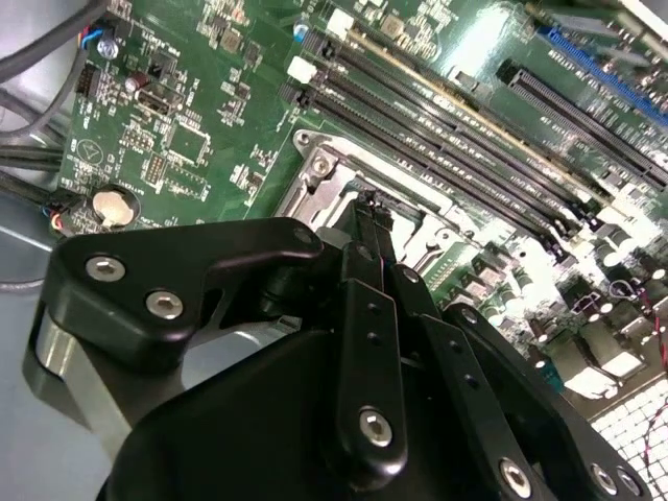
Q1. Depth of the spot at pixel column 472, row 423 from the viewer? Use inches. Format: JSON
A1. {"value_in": 3}

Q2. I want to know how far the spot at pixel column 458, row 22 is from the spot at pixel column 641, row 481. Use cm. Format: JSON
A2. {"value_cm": 15}

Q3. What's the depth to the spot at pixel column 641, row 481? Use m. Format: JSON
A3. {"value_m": 0.08}

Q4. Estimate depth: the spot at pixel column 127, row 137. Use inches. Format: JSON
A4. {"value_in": 7}

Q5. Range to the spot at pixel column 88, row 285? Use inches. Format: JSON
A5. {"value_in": 3}

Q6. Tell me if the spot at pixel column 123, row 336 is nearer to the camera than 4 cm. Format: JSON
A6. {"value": false}

